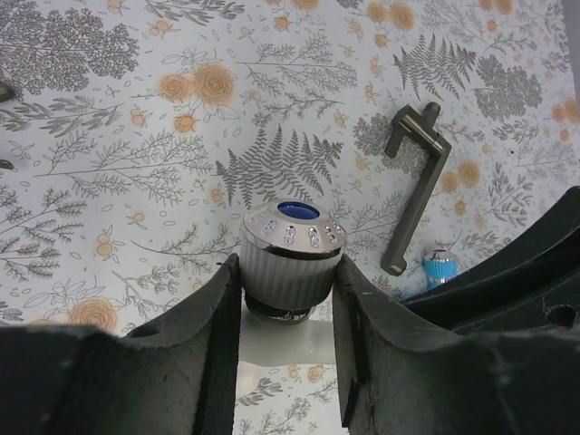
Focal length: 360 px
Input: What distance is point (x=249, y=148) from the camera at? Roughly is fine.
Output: Around 390 mm.
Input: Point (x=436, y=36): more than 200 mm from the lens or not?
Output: Yes.
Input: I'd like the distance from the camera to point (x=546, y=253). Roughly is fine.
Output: Somewhere near 149 mm.
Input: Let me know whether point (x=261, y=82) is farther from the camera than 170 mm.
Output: Yes.
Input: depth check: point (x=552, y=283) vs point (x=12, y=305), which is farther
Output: Point (x=12, y=305), by depth.
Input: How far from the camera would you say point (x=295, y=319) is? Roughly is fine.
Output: Looks like 145 mm.
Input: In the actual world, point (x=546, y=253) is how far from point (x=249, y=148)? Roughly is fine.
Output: My estimate is 302 mm.
